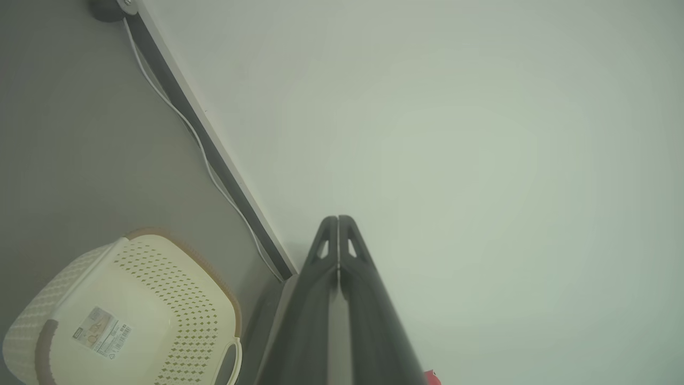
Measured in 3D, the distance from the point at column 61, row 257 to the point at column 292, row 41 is 57.0 centimeters.
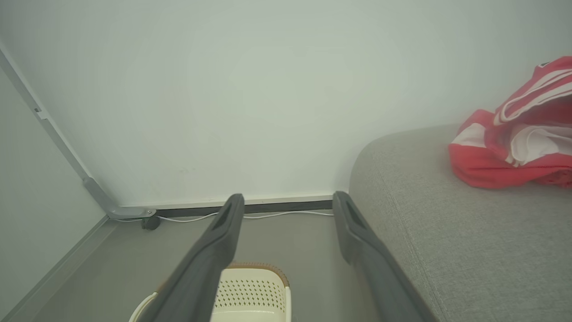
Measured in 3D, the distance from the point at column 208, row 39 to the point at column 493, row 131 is 60.2 centimeters.
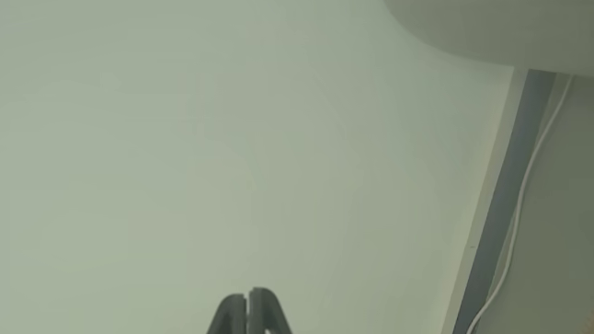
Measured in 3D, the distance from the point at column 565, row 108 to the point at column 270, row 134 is 42.6 centimeters.
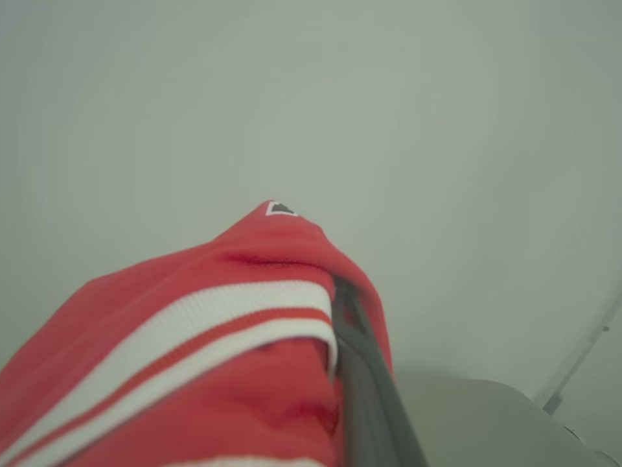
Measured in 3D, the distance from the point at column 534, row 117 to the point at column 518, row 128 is 3.2 centimeters.
